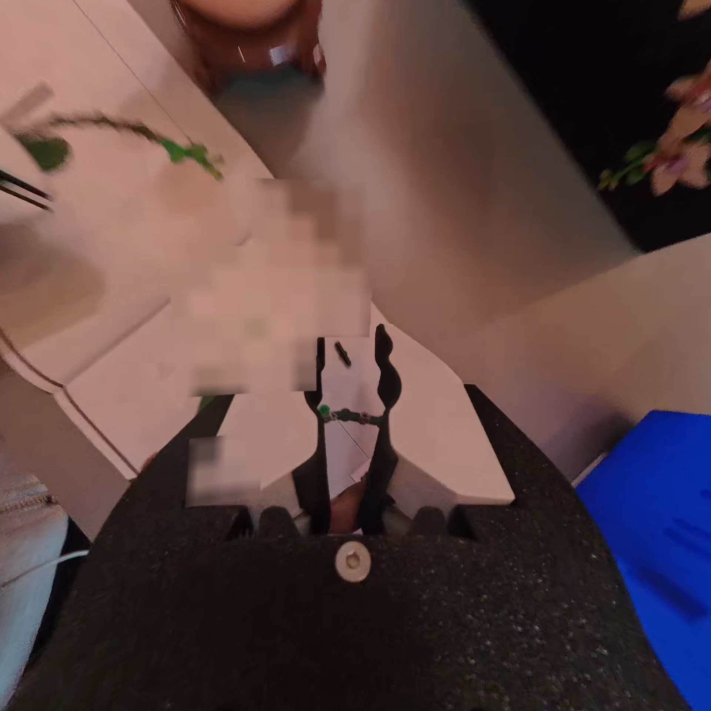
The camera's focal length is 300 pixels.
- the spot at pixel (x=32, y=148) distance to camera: 6.6 inches.
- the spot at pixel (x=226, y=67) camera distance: 6.3 inches.
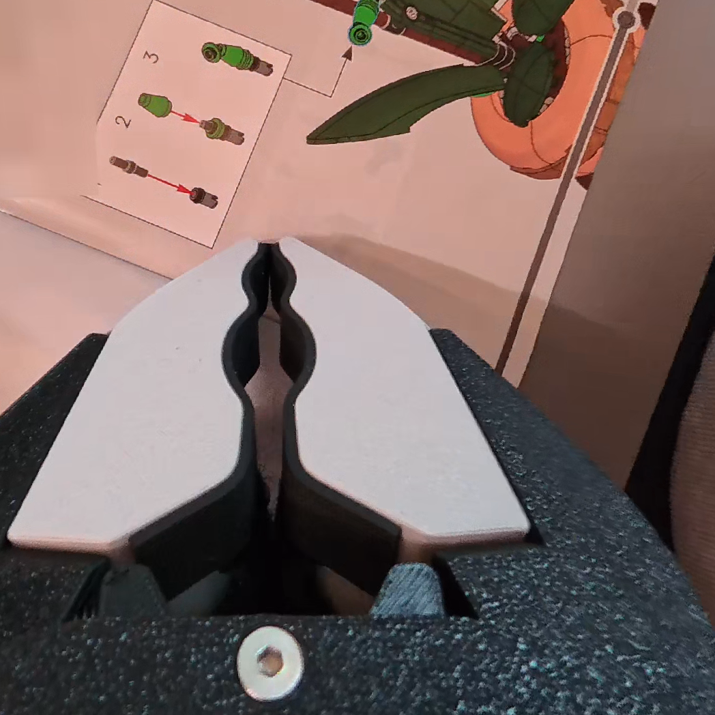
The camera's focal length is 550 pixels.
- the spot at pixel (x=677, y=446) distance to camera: 9.0 inches.
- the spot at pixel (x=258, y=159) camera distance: 5.5 inches.
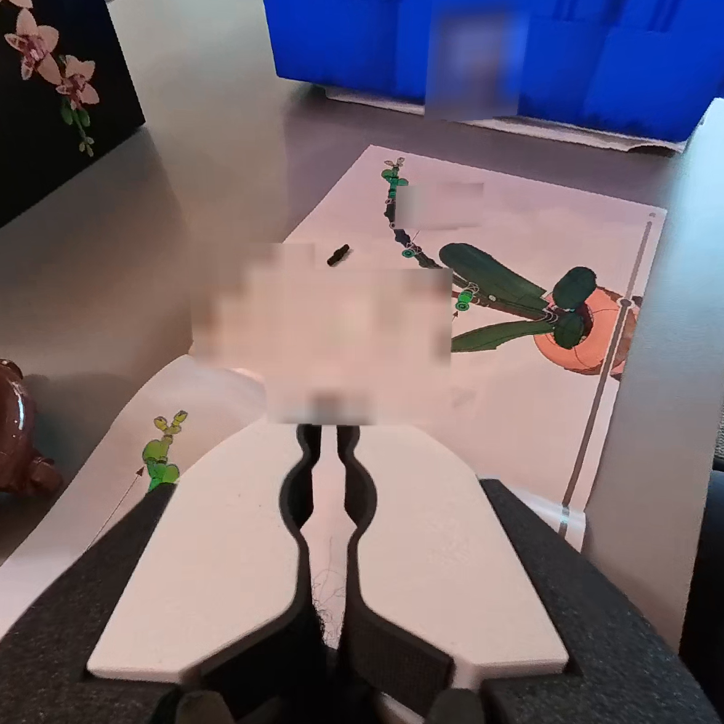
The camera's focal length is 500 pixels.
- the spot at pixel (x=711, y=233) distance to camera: 11.1 inches.
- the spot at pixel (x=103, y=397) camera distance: 8.2 inches.
